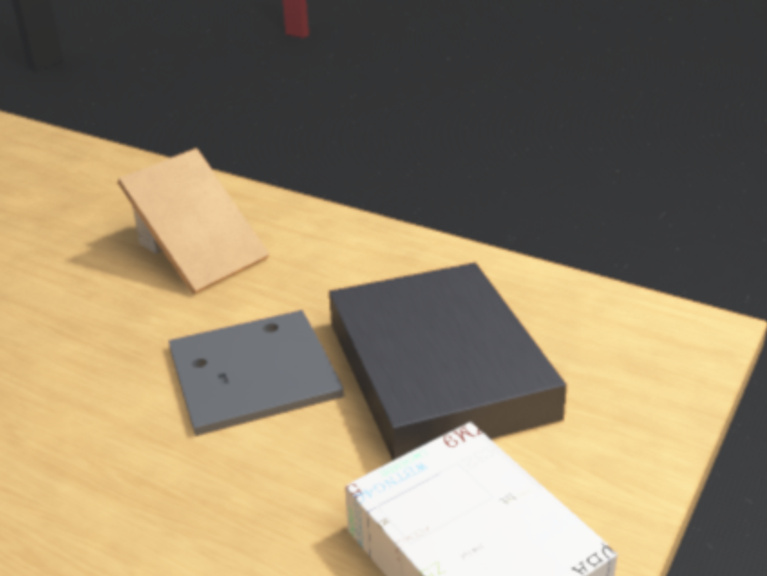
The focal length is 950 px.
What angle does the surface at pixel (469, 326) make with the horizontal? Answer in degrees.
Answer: About 0°
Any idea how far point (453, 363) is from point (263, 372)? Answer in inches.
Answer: About 6.6 inches
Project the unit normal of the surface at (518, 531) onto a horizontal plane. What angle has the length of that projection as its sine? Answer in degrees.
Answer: About 0°
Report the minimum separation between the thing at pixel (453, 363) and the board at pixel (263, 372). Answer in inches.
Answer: About 0.6 inches
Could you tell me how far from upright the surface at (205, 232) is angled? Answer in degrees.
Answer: About 51°
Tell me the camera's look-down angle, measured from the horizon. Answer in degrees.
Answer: About 33°
